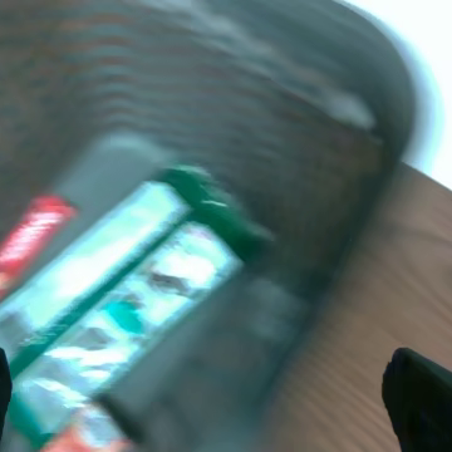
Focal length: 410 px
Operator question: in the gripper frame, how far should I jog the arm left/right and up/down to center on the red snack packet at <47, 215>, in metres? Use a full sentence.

It's 0.161 m left and 0.114 m down in the gripper's frame.

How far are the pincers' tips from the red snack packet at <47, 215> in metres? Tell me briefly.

My estimate: 0.389 m.

